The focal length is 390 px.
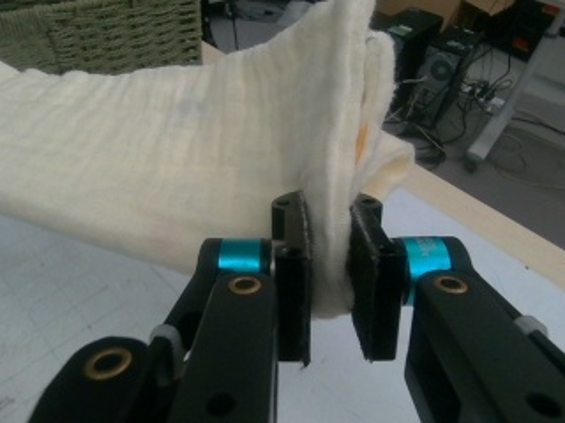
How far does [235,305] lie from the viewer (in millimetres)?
63

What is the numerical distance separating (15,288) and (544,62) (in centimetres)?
183.3

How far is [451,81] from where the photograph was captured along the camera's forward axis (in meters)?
1.531

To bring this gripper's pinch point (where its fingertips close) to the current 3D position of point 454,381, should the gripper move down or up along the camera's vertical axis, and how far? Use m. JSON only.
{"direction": "down", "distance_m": 0.019}

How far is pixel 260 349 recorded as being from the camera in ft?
0.177

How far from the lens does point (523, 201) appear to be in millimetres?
1431

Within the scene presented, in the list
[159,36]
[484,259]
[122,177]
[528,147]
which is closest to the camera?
[122,177]

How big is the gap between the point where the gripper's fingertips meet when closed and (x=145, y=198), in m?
0.087

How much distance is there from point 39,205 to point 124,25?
263 millimetres

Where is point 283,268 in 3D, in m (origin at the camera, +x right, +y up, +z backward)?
(0.000, -0.012, -0.079)

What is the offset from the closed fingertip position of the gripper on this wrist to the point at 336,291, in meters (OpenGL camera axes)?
(0.004, -0.014, 0.017)

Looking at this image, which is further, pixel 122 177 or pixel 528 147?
pixel 528 147

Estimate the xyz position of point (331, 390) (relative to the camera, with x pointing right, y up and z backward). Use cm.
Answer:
(3.0, -11.2, -23.9)

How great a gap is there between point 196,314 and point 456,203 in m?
0.366

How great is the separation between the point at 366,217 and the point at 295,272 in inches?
1.00

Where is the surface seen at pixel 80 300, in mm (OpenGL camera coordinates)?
(-138, -61, -262)

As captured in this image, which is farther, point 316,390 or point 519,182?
point 519,182

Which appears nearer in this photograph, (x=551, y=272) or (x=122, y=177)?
(x=122, y=177)

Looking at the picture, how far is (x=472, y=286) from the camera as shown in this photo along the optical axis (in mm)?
69

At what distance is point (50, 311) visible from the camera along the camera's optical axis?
0.834ft

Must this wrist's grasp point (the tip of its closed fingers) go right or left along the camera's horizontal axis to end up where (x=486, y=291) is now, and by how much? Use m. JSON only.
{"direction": "right", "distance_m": 0.027}

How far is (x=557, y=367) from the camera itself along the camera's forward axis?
0.059m

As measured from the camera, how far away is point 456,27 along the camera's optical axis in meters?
1.673

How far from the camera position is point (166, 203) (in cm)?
16.4

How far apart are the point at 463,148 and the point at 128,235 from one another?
5.626 ft

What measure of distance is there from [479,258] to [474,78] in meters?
2.053

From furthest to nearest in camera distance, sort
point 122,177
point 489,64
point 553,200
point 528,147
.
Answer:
point 489,64
point 528,147
point 553,200
point 122,177
